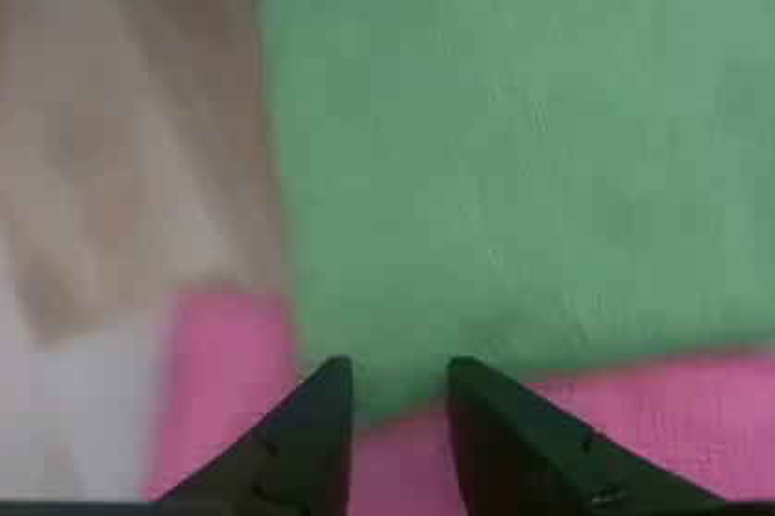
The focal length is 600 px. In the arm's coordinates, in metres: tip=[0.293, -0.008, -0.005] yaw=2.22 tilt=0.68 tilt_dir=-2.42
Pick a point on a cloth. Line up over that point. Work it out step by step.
Cloth: pixel (774, 428)
Where the gripper would land: (400, 381)
Offset right in the picture: about 0.068 m
Offset up in the picture: about -0.009 m
Picture right, in the arm's axes = (cos(yaw), sin(yaw)) = (cos(2.22), sin(2.22)) = (-0.605, 0.797)
Picture up, in the arm's axes = (-sin(yaw), cos(yaw)) = (-0.797, -0.605)
Move = offset right * picture right + offset up * picture up = 0.068 * (-0.605, 0.797) + (-0.009) * (-0.797, -0.605) = (-0.034, 0.060) m
New position = tip + move = (0.293, -0.008) + (-0.034, 0.060) = (0.259, 0.052) m
Length of the move = sqrt((-0.034)^2 + 0.060^2) = 0.069 m
Lined up already (within 0.02 m)? 0.069 >= 0.02, so no
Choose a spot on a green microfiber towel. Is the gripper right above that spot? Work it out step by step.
Green microfiber towel: pixel (605, 122)
Where the gripper would land: (400, 381)
Offset right in the picture: about 0.044 m
Offset up in the picture: about 0.053 m
Picture right, in the arm's axes = (cos(yaw), sin(yaw)) = (cos(2.22), sin(2.22)) = (-0.605, 0.797)
Picture up, in the arm's axes = (-sin(yaw), cos(yaw)) = (-0.797, -0.605)
Move = offset right * picture right + offset up * picture up = 0.044 * (-0.605, 0.797) + 0.053 * (-0.797, -0.605) = (-0.069, 0.003) m
New position = tip + move = (0.293, -0.008) + (-0.069, 0.003) = (0.224, -0.005) m
Length of the move = sqrt((-0.069)^2 + 0.003^2) = 0.069 m
Lined up (within 0.02 m)? 0.069 >= 0.02, so no
